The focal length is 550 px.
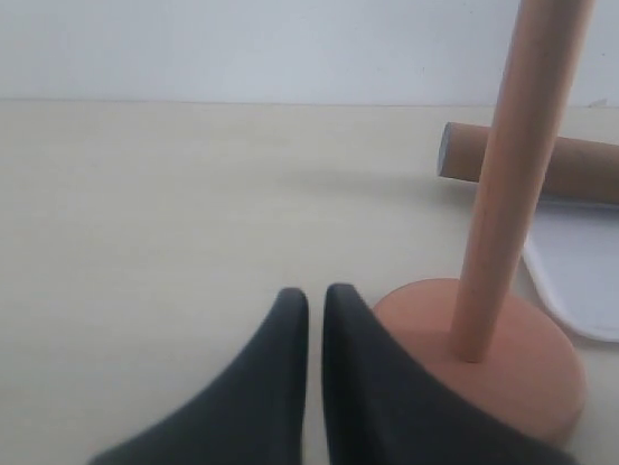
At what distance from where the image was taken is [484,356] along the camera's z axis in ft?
1.04

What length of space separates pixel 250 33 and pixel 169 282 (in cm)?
34.2

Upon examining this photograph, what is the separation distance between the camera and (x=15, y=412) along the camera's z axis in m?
0.31

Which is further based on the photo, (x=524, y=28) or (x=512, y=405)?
(x=512, y=405)

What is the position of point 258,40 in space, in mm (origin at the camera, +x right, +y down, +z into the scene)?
(-59, -220, 623)

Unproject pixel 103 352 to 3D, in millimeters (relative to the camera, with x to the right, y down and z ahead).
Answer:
(-127, 74, 349)

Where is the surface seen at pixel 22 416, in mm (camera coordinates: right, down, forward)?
(-157, 100, 312)

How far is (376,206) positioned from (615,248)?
19.1cm

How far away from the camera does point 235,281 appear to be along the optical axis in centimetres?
40.3

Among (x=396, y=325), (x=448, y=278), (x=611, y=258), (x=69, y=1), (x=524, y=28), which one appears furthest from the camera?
(x=69, y=1)

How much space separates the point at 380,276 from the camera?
1.341 ft

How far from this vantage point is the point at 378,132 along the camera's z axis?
23.92 inches

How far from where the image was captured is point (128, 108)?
25.68 inches

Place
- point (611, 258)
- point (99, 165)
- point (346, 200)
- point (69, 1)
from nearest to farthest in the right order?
point (611, 258) → point (346, 200) → point (99, 165) → point (69, 1)

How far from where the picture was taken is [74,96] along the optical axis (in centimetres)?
66.6

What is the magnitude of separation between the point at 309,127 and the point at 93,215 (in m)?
0.26

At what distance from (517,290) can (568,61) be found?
22.1 cm

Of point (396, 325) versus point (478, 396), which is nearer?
point (478, 396)

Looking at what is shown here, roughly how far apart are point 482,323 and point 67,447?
0.23m

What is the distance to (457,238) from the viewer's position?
448 millimetres

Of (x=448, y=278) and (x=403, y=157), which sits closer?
(x=448, y=278)

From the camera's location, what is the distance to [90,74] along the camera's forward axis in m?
0.65
